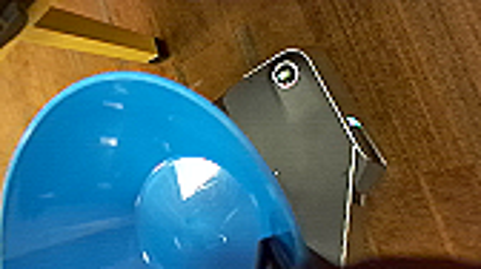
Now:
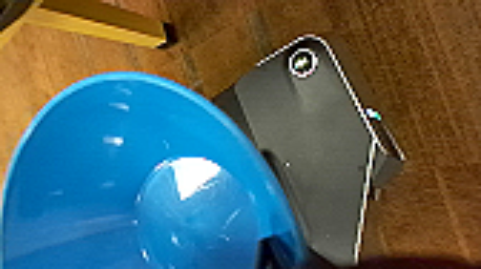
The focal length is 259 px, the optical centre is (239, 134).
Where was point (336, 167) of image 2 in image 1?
[320, 173]
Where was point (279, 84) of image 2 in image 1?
[265, 95]
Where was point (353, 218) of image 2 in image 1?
[339, 224]
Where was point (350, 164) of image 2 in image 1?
[334, 170]
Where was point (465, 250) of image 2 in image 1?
[451, 253]
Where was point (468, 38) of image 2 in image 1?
[441, 49]
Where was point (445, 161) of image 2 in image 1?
[427, 166]
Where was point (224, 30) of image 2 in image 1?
[214, 44]
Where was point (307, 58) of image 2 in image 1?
[290, 70]
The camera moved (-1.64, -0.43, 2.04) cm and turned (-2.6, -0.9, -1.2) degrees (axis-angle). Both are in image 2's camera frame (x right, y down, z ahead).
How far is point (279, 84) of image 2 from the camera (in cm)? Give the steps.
Match in image 1: (265, 95)
Lens distortion: small
With the camera's turn undone = (265, 95) rotated by (2.6, 0.9, 1.2) degrees = (270, 83)
Parallax in x = 270 − 279 = -9 px, too small to triangulate
Estimated depth ≈ 54.8 cm
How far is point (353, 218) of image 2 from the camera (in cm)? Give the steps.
Match in image 1: (339, 224)
Lens distortion: small
With the camera's turn undone = (339, 224) rotated by (2.6, 0.9, 1.2) degrees = (340, 214)
Parallax in x = 340 − 353 = -13 px
Pixels from centre = 340 − 239 = 101 px
Depth = (focal length × move right − pixels from centre × move ahead) ÷ parallax = (259 × (-1.64) − 101 × 2.04) ÷ (-13) = (-424.76 − 206.04) ÷ (-13) = -630.8 ÷ (-13) = 48.5 cm
